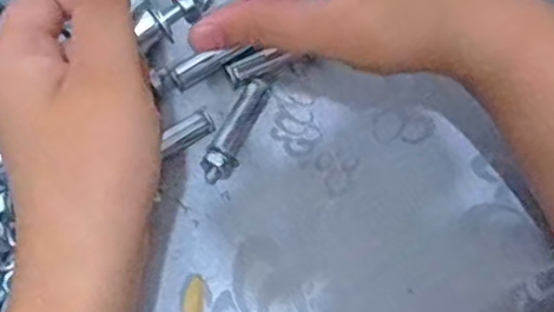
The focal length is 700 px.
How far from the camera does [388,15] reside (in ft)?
0.812

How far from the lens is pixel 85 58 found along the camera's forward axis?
0.231 meters

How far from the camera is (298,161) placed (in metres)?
0.328

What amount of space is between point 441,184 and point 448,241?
0.028m

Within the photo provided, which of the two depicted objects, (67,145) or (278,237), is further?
(278,237)

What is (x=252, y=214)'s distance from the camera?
0.316 meters

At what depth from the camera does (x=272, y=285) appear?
11.94 inches

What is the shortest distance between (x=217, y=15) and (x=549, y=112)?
0.133 metres

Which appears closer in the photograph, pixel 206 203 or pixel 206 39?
pixel 206 39

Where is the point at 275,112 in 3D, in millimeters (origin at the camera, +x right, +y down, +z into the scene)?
(-1, -21, 339)

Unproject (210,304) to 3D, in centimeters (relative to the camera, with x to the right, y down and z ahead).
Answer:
(-2.8, 6.3, 29.8)

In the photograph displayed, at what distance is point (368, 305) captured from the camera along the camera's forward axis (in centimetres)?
30.4

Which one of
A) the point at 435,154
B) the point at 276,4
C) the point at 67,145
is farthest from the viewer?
the point at 435,154

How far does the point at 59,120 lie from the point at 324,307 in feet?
0.465

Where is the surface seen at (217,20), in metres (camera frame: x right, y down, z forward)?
(-0.022, -0.049, 0.255)

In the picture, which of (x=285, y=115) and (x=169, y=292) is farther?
(x=285, y=115)

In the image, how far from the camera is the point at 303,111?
0.339 m

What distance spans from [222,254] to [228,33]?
103mm

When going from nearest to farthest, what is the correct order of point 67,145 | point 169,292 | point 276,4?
1. point 67,145
2. point 276,4
3. point 169,292

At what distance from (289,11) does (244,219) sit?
0.343 feet

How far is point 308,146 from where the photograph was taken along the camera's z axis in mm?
332

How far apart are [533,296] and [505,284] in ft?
0.043

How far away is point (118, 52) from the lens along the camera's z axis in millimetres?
236
